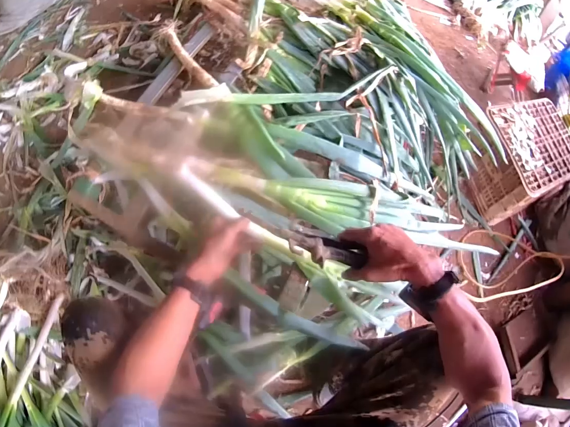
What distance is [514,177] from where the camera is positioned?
2.726 ft

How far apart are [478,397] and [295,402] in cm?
59.1

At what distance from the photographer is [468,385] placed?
0.33 metres

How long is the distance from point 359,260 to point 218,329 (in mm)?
521

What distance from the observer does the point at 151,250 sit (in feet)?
1.96

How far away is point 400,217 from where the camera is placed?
635 millimetres

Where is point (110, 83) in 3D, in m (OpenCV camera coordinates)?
(-0.663, -0.494, 0.996)

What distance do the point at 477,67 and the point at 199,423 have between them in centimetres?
180.1

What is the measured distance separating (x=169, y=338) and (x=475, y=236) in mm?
1029

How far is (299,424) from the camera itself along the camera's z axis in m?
0.44

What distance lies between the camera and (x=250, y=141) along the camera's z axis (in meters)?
0.62

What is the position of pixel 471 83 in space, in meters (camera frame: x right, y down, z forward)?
(0.909, -0.578, 1.212)

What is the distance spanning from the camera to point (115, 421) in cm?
23.7

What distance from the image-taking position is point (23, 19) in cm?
100.5

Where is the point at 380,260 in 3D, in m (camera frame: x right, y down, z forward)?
(0.138, 0.068, 0.436)

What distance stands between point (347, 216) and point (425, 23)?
1463 mm

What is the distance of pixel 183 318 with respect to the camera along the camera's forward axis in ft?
1.37
